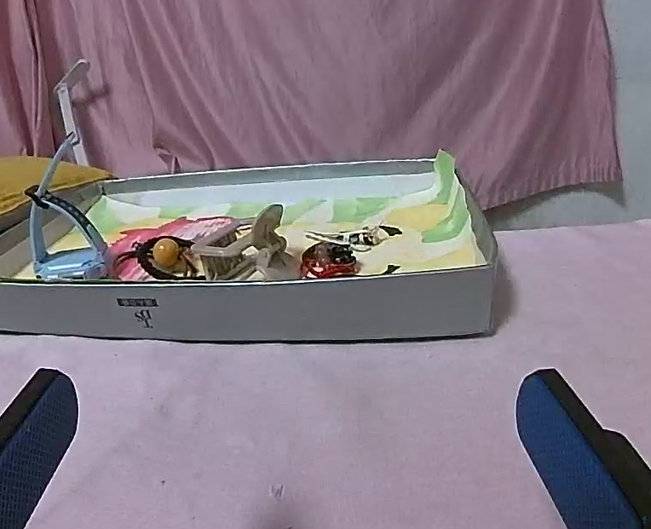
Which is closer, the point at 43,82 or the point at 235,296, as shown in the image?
the point at 235,296

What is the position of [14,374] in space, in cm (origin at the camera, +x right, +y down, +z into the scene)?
(-16.9, 6.4, 24.8)

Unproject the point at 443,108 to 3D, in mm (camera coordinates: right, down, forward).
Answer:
(313, -403, 1307)

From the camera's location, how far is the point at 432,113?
1.316 meters

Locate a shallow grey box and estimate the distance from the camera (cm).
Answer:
(219, 311), 25.7 cm

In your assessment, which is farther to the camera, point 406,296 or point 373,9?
point 373,9

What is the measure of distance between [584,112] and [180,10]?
1135 millimetres

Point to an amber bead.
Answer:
(164, 252)

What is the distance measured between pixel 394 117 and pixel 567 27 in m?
0.535

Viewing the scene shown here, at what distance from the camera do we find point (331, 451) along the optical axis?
0.196m

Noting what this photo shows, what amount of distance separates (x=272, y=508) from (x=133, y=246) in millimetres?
286

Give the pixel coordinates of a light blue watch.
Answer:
[62,238]

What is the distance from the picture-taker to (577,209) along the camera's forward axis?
1.395 meters

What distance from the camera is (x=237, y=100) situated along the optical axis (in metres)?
1.372

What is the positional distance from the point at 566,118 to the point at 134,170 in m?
1.242

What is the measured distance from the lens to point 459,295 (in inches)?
9.57

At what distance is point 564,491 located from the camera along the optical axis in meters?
0.086

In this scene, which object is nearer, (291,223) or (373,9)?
(291,223)

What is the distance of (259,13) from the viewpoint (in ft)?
4.125

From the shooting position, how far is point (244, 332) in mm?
263
